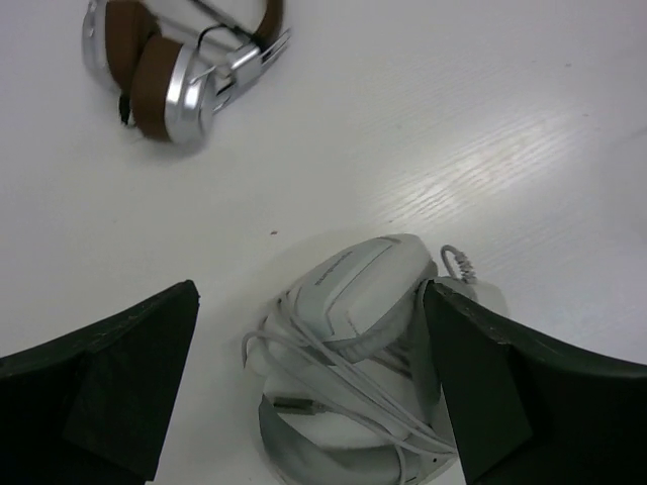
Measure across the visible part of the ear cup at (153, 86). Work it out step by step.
Actual size ≈ 7.2 cm
Edges: (147, 136), (160, 35)
Size in the image = √((160 − 147)² + (136 − 35)²) = 102 px
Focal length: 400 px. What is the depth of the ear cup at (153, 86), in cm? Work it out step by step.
Distance = focal length × actual size ÷ size in the image = 400 × 7.2 ÷ 102 = 28.2 cm
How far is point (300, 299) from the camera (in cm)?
26.8
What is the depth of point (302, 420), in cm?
33.1
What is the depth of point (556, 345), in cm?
8.4
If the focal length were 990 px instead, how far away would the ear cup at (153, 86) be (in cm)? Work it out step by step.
Distance = focal length × actual size ÷ size in the image = 990 × 7.2 ÷ 102 = 69.9 cm
